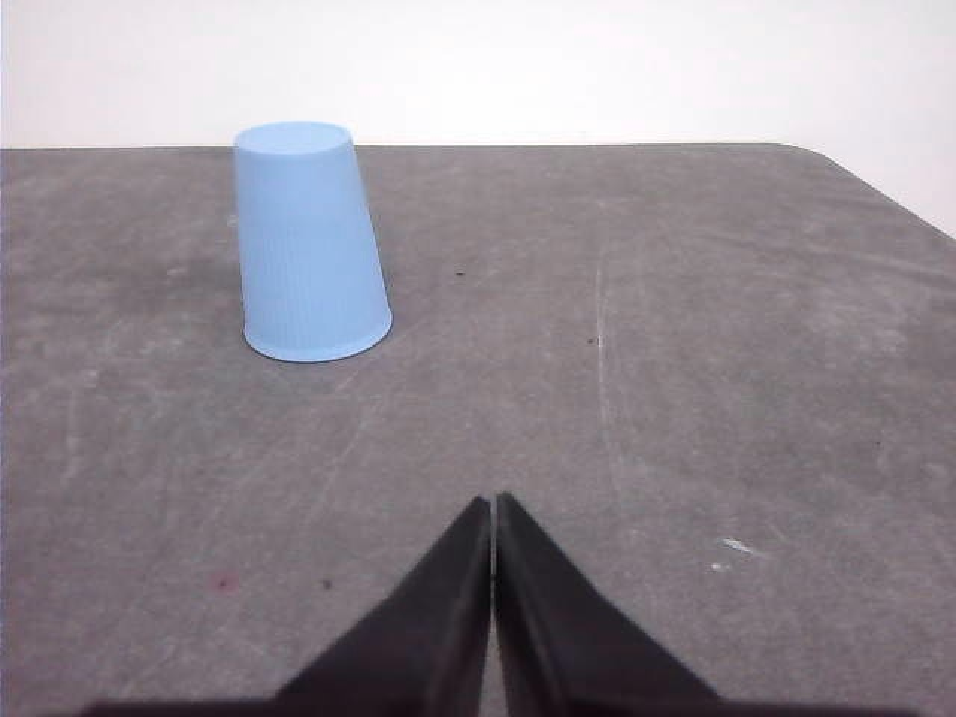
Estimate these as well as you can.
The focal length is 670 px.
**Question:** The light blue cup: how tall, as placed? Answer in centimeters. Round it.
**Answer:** 11 centimetres

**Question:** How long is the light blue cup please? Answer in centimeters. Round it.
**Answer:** 12 centimetres

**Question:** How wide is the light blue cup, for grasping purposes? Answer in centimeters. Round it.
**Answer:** 7 centimetres

